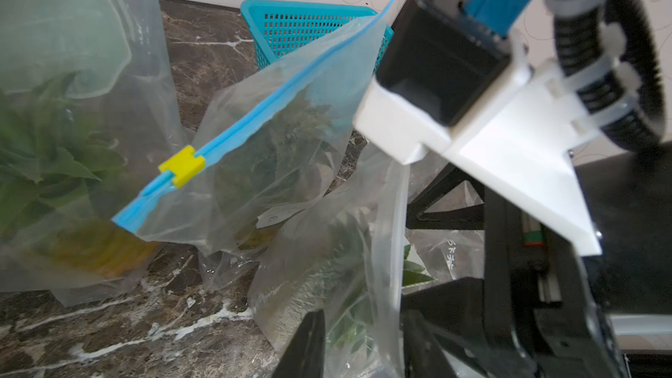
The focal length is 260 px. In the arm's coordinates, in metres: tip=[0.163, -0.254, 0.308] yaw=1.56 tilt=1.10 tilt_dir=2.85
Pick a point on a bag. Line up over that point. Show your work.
Bag: pixel (89, 116)
Where the gripper would land: (246, 345)
Gap right in the image: about -0.157 m
Gap up in the image: about 0.123 m
Image right, in the arm's axes = (cos(yaw), sin(yaw)) = (cos(1.56), sin(1.56)) = (0.011, 1.000)
Image up, in the arm's axes = (-sin(yaw), cos(yaw)) = (-1.000, 0.011)
Move = gap right * image right + gap up * image up = -0.157 * (0.011, 1.000) + 0.123 * (-1.000, 0.011) = (-0.125, -0.156) m
New position = tip + move = (0.163, -0.254) + (-0.125, -0.156) = (0.038, -0.410) m
Length of the move = sqrt((-0.125)^2 + (-0.156)^2) = 0.200 m
Lined up already (within 0.02 m)? 0.200 >= 0.02, so no
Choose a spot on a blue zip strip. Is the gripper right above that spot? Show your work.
Blue zip strip: pixel (130, 218)
Where the gripper would land: (246, 345)
Gap right in the image: about -0.083 m
Gap up in the image: about 0.029 m
Image right, in the arm's axes = (cos(yaw), sin(yaw)) = (cos(1.56), sin(1.56)) = (0.011, 1.000)
Image up, in the arm's axes = (-sin(yaw), cos(yaw)) = (-1.000, 0.011)
Move = gap right * image right + gap up * image up = -0.083 * (0.011, 1.000) + 0.029 * (-1.000, 0.011) = (-0.030, -0.083) m
New position = tip + move = (0.163, -0.254) + (-0.030, -0.083) = (0.133, -0.337) m
Length of the move = sqrt((-0.030)^2 + (-0.083)^2) = 0.088 m
Lined up (within 0.02 m)? 0.088 >= 0.02, so no
